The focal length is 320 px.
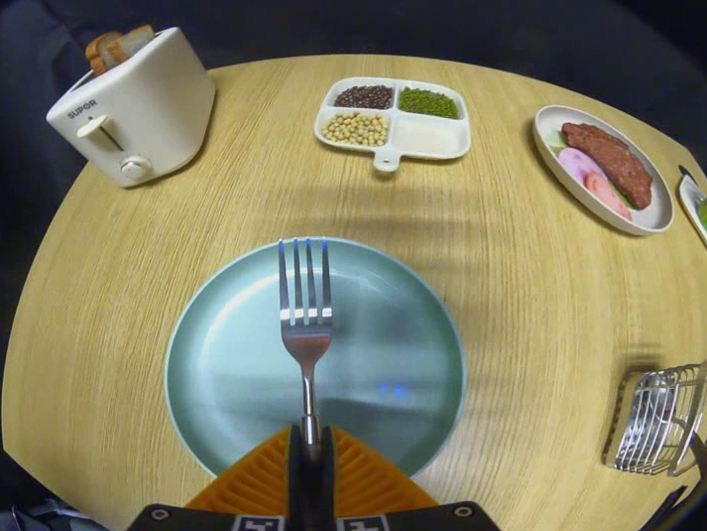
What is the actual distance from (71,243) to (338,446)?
1.394 feet

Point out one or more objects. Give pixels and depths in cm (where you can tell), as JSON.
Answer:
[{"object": "oval dish", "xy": [602, 169]}, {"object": "wire cutlery holder", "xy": [669, 416]}, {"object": "fork", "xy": [304, 312]}, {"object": "white toaster", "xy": [131, 108], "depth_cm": 22.2}, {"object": "white divided tray", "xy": [394, 120], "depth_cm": 32.8}, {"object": "pale blue plate", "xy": [235, 365], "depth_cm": 22.2}]

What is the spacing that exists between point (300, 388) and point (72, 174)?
89.6 cm

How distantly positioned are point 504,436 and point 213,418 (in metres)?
0.221

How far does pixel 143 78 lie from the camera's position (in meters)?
0.208

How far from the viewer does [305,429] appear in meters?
0.122

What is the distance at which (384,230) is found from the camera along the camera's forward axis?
0.281m

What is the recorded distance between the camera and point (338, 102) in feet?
1.189

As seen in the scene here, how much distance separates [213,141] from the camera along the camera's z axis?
36.2 centimetres

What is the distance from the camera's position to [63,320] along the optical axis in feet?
0.841

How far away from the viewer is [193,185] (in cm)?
32.4

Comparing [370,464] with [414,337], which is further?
[414,337]

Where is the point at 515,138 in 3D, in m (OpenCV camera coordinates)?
(0.200, -0.181, 0.335)

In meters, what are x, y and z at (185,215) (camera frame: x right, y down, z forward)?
(-0.171, -0.063, 0.303)

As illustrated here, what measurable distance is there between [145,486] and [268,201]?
336 mm

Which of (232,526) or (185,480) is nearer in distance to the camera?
(232,526)

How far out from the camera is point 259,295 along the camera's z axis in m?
0.245

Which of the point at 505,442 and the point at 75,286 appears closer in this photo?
the point at 505,442
